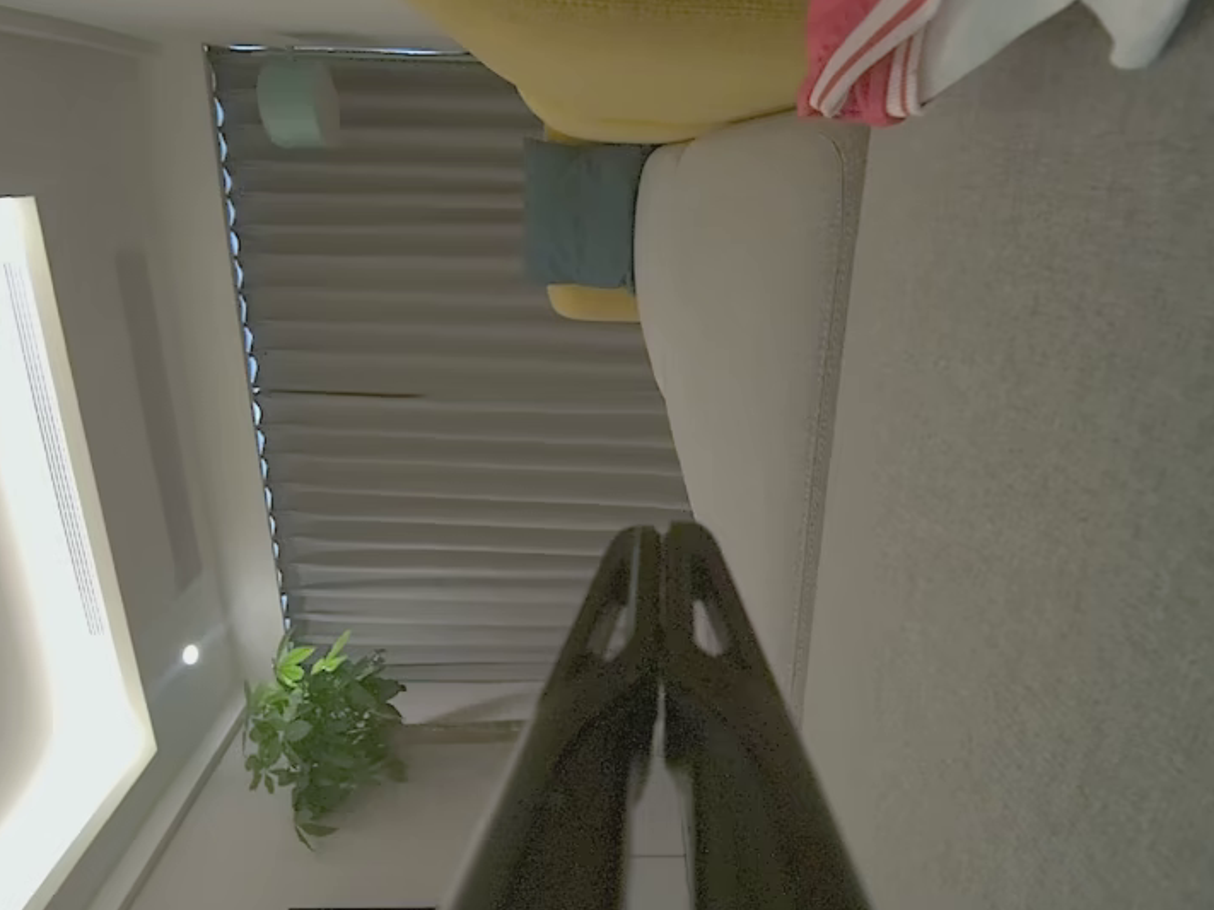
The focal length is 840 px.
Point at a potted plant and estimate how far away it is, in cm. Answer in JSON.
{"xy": [323, 721], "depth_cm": 358.5}
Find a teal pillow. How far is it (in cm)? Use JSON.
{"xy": [596, 209], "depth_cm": 270.9}
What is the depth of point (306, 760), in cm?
354.8
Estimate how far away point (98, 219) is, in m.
3.175
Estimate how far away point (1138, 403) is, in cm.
17.8
